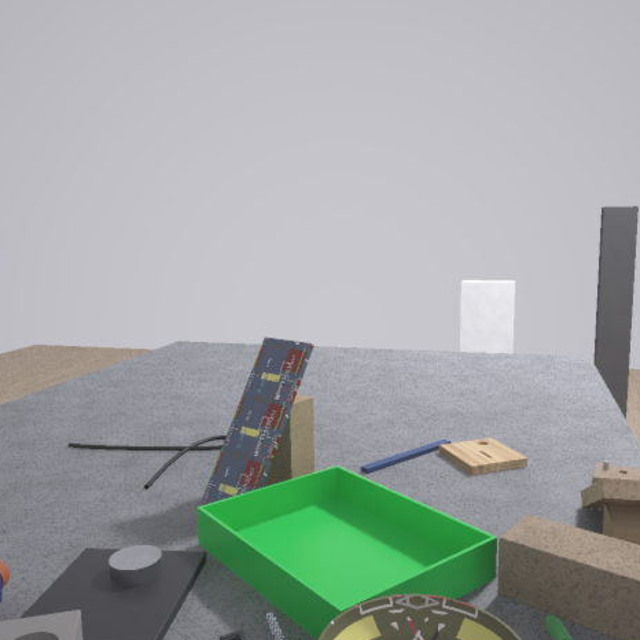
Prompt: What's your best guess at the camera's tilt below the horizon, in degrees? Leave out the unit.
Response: 8

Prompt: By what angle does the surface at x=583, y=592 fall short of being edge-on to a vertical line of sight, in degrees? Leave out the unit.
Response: 0

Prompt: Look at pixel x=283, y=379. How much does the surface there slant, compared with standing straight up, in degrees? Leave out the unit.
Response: 32

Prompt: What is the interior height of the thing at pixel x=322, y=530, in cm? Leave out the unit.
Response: 4

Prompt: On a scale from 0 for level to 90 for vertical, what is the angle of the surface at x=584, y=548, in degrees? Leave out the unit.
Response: 0

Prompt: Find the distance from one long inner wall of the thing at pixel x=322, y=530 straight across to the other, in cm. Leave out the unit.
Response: 18

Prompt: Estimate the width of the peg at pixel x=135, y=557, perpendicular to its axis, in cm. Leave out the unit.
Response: 5

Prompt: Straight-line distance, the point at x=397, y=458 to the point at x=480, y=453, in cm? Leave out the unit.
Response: 12

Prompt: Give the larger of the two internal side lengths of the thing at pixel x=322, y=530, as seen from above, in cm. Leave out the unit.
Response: 24

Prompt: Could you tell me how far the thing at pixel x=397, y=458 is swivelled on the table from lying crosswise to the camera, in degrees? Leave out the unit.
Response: 38

